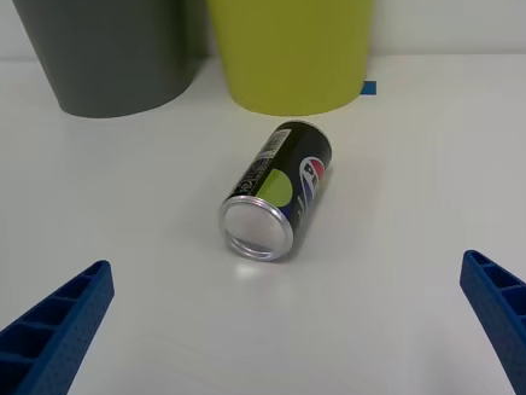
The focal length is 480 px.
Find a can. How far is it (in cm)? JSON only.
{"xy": [268, 208], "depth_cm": 29.5}
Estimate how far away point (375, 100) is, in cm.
52.0
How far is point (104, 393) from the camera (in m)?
0.243
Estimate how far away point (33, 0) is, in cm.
44.9
